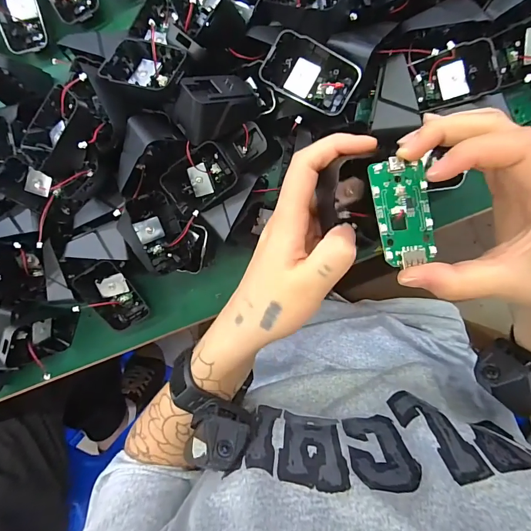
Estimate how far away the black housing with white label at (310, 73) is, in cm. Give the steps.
Edges: (269, 51), (350, 98)
True size ≈ 7.3 cm
Apparent size = √((350 − 269)² + (98 − 51)²) = 94 px
Focal length ≈ 350 px
Depth = focal length × true size / apparent size = 350 × 7.3 / 94 = 27.2 cm
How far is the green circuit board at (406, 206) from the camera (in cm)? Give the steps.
Edges: (394, 156), (412, 266)
True size ≈ 6.3 cm
Apparent size = √((412 − 394)² + (266 − 156)²) = 111 px
Depth = focal length × true size / apparent size = 350 × 6.3 / 111 = 19.9 cm
